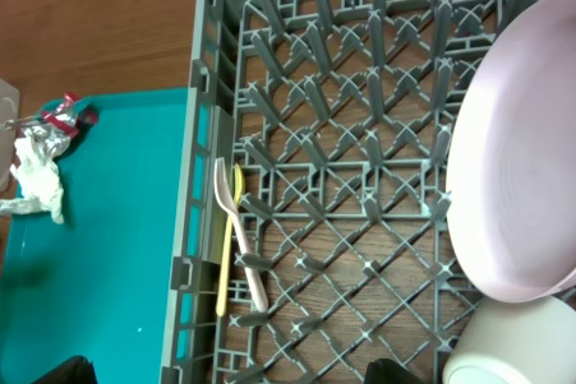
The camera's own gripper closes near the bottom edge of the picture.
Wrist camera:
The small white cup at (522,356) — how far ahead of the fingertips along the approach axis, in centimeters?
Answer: 12.3 centimeters
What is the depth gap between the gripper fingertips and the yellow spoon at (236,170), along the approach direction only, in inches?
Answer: 13.9 inches
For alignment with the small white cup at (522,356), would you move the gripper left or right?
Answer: right
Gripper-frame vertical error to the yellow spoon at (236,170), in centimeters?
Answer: down 5.6 centimeters
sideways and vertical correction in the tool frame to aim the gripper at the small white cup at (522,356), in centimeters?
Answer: right 17.7 centimeters and down 10.3 centimeters
